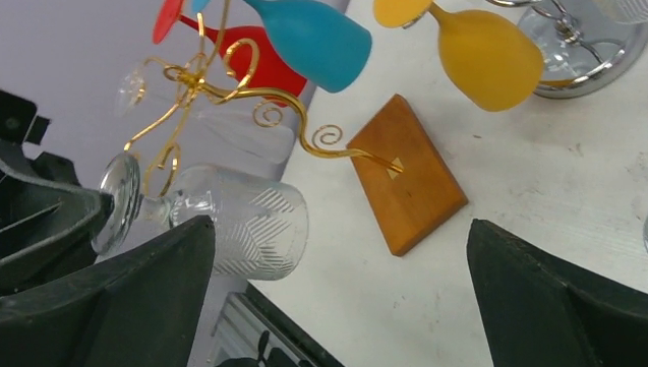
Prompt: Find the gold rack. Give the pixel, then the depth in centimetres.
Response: (195, 81), 42.6 cm

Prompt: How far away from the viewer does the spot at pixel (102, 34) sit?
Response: 66.2 cm.

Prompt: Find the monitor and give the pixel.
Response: This image doesn't seem to have a monitor in it.

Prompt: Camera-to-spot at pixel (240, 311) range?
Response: 82.4 cm.

